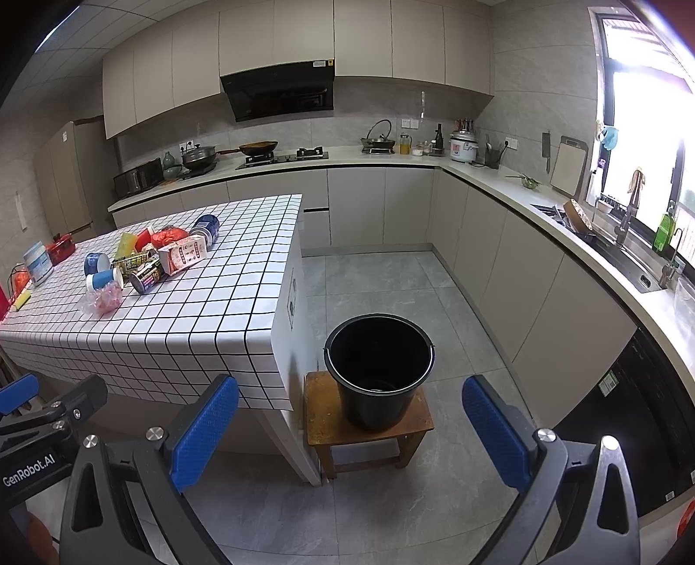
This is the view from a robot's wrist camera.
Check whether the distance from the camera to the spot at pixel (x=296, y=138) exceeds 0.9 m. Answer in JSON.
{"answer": true}
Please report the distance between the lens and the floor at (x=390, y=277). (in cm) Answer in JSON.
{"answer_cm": 198.9}
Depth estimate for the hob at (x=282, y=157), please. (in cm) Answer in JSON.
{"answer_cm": 196.9}
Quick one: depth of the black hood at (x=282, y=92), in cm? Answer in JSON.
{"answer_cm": 175.0}
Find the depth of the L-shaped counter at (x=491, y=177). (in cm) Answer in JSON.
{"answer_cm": 147.7}
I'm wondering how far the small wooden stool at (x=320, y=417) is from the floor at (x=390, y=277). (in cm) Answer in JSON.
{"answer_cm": 140.0}
